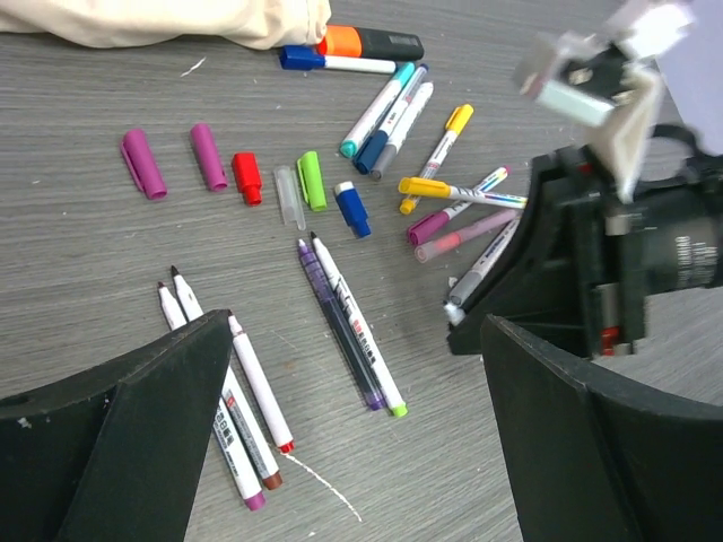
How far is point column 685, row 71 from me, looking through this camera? I'd say 65.7 centimeters.
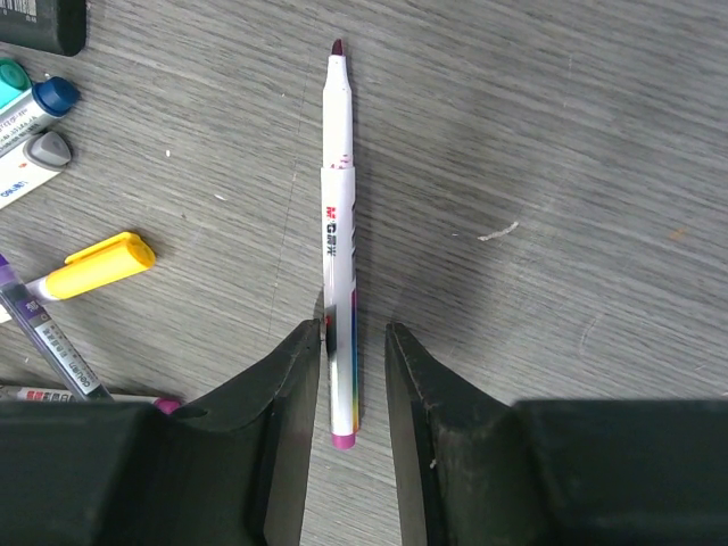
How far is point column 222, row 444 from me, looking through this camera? I'd say 4.5 centimeters.
